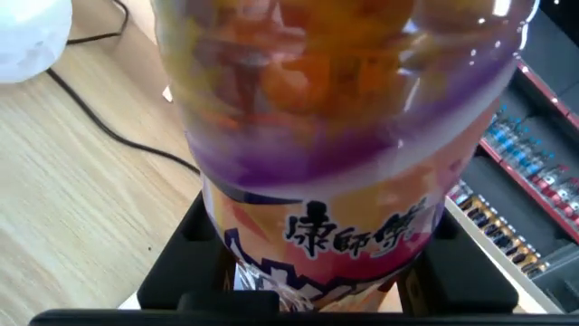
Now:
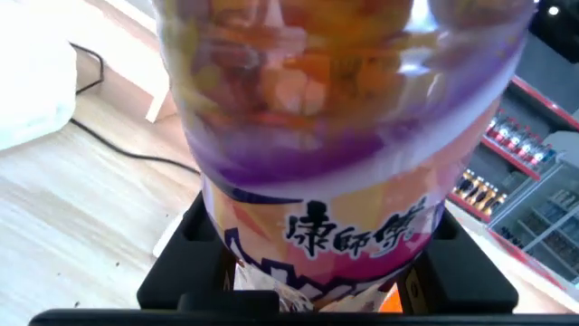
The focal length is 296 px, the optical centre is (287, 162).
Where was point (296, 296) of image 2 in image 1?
moved
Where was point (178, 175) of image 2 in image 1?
[184, 181]
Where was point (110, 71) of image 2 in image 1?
[132, 24]
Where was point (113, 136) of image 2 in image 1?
[108, 108]
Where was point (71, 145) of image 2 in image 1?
[36, 109]
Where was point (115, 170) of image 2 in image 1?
[90, 159]
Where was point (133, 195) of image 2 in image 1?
[105, 203]
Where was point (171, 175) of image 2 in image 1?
[174, 179]
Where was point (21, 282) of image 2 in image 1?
out of view
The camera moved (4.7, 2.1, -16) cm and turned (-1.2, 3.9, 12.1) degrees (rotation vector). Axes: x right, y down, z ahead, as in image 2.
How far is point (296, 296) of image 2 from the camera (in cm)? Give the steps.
Same point in image 1: it moved, so can't triangulate
Depth by eye ≈ 7.4 cm
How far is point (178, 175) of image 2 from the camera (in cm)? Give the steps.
Same point in image 1: (184, 181)
Lens distortion: small
Without the rotation = (184, 181) rotated by (1.2, -3.9, -12.1) degrees = (167, 199)
Parallax in y = 199 - 175 = 24 px
Pixels from centre = 199 - 162 = 37 px
Depth = (focal length · move down - pixels from centre · move ahead) / parallax = (296 · 2.1 - 37 · (-16)) / 24 = (621.6 - (-592)) / 24 = 1213.6 / 24 = 50.6 cm
